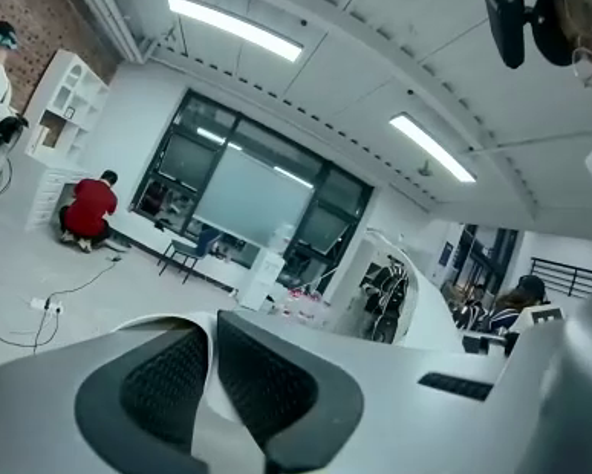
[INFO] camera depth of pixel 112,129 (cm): 228.0
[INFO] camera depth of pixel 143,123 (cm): 246.8
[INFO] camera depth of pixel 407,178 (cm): 392.8
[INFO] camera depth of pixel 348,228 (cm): 429.5
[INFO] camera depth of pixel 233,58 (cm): 228.1
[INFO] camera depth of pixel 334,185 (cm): 405.8
